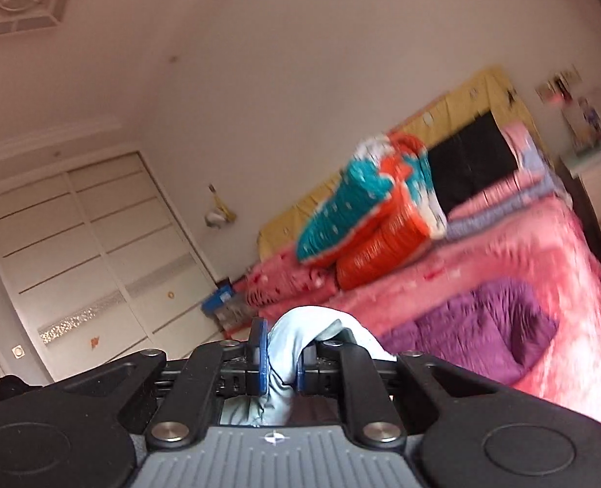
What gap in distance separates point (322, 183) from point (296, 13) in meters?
1.068

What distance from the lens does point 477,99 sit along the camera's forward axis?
143.7 cm

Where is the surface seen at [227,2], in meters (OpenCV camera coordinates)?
(-0.479, -1.654, 2.047)

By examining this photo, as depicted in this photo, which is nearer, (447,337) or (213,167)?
(447,337)

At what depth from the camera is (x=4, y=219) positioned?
2.126 metres

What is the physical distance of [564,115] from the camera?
1.271m

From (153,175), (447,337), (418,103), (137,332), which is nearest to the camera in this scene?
(447,337)

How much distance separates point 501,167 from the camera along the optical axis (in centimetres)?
118.9

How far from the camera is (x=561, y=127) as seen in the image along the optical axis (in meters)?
1.299

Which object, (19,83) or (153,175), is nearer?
(19,83)

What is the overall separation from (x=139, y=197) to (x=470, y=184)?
278.2cm

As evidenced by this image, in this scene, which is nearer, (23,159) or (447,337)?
(447,337)

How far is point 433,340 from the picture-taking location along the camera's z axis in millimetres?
606

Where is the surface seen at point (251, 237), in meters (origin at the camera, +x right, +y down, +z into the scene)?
(-0.369, -0.050, 2.742)

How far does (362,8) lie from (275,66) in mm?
682

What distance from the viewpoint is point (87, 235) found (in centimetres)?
259.1

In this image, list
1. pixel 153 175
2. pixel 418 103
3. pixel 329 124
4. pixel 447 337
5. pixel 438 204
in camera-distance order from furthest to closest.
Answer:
pixel 153 175
pixel 329 124
pixel 418 103
pixel 438 204
pixel 447 337

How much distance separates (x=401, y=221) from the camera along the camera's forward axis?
1337mm

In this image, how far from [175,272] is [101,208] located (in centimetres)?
87.0

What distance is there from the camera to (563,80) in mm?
1211

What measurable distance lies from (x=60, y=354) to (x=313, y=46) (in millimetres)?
2625

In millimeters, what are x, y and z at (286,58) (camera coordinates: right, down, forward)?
(-73, -1129, 2006)

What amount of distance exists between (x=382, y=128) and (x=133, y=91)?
81.88 inches
